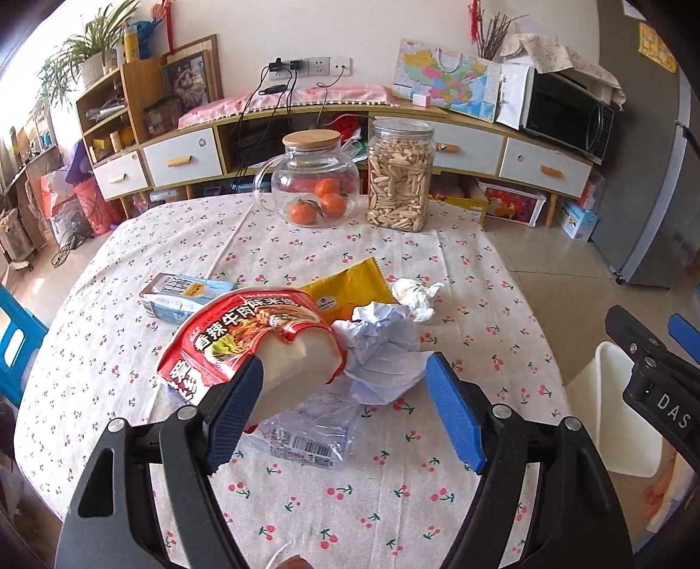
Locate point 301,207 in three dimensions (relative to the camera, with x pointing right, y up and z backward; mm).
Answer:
(-63, 119, -375)

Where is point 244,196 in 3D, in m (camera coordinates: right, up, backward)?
(-0.188, 0.174, -0.459)

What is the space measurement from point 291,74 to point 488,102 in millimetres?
763

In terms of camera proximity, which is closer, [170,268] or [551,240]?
[170,268]

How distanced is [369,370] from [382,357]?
15mm

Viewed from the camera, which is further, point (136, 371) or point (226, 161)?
point (226, 161)

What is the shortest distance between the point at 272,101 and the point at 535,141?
3.127 feet

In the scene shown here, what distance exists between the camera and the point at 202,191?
0.967m

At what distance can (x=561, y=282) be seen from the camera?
746 mm

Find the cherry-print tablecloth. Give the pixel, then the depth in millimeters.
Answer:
(306, 494), 159 millimeters

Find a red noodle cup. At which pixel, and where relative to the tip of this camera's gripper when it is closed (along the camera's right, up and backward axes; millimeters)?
(245, 337), offset (-62, 5, -29)

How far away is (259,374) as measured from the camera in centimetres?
10.9

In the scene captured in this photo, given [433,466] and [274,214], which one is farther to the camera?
[274,214]

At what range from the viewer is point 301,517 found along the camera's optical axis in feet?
0.477

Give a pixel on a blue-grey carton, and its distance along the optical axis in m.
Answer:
(183, 293), 0.256 m

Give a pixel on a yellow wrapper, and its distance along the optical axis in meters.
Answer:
(350, 285), 0.273 meters

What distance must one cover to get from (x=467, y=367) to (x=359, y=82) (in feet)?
3.597

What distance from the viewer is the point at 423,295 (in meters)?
0.262

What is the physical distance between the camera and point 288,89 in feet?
2.456

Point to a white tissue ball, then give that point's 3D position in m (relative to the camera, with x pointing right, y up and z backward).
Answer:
(412, 289), at (0.069, 0.000, -0.270)

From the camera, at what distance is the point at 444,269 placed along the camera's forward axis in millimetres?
321

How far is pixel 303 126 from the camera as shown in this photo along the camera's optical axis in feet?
2.763

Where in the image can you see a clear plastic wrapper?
[306,429]
